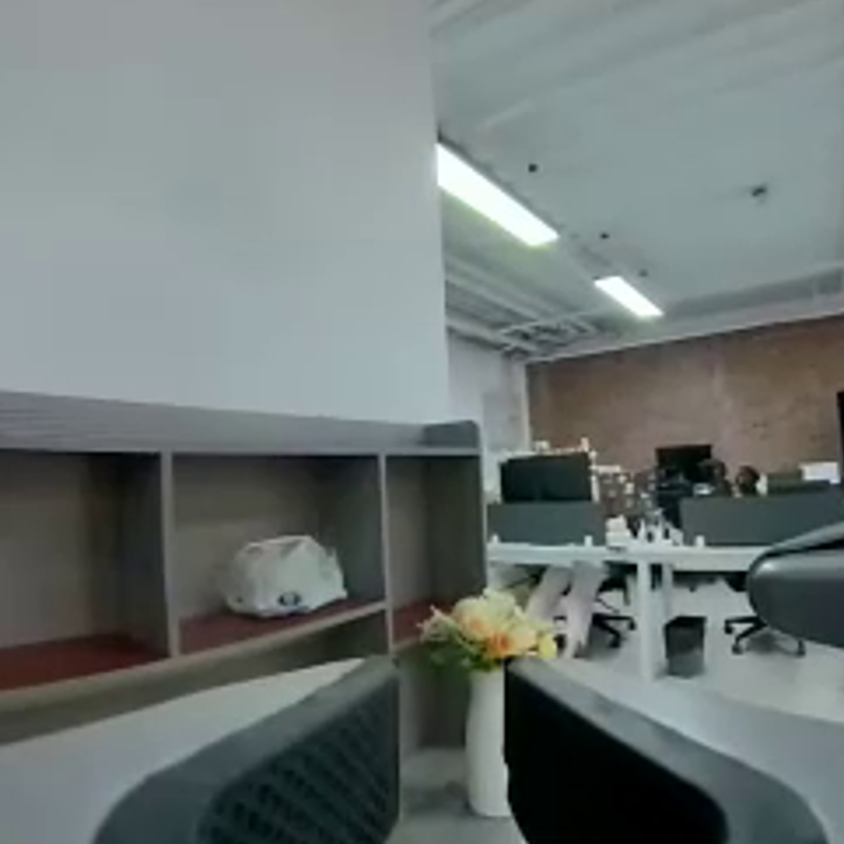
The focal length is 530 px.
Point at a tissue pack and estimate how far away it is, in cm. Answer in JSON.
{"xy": [278, 579], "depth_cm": 62.1}
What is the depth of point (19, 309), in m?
0.471
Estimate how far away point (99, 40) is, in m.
0.546
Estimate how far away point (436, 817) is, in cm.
65.5
